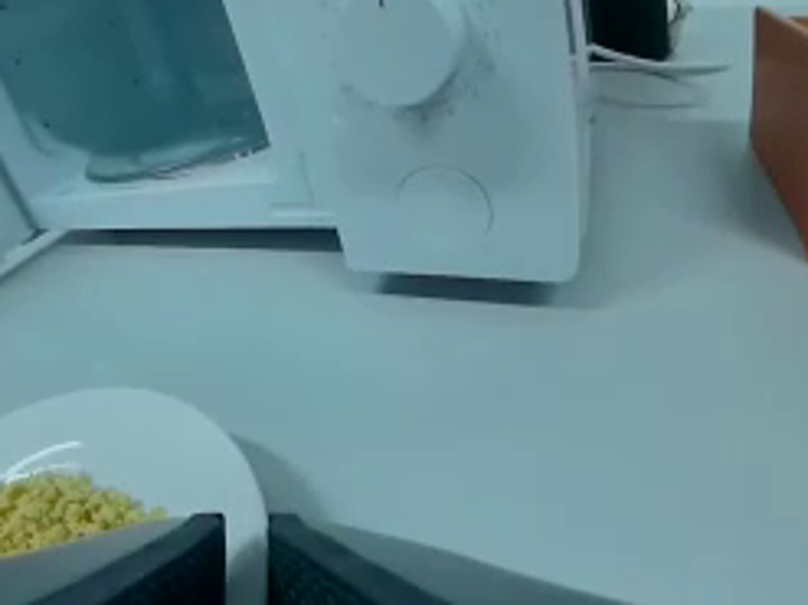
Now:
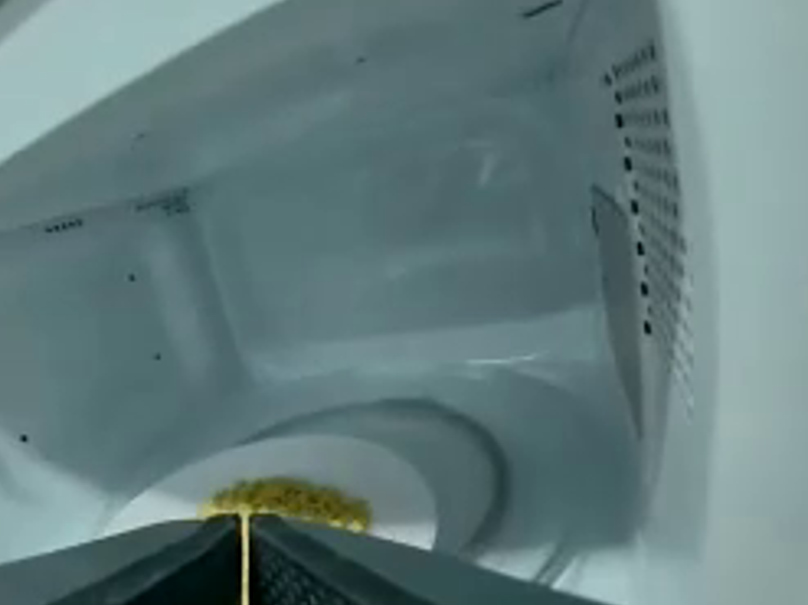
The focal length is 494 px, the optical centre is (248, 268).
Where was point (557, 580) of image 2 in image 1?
[310, 128]
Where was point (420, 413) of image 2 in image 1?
hidden
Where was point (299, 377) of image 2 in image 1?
[235, 90]
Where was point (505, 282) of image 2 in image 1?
hidden
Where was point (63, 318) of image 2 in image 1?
[68, 52]
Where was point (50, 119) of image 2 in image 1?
out of view
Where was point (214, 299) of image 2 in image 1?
[175, 41]
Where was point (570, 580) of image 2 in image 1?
[316, 128]
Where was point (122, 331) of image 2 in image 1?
[109, 62]
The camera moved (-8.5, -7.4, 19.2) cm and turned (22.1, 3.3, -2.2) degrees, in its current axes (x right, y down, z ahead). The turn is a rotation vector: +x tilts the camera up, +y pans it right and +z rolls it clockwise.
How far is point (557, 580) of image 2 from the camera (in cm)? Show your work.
In image 1: (310, 128)
Lens distortion: too large to triangulate
Depth by eye ≈ 14.1 cm
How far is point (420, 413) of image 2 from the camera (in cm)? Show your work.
In image 1: hidden, so can't triangulate
Depth by eye ≈ 28.8 cm
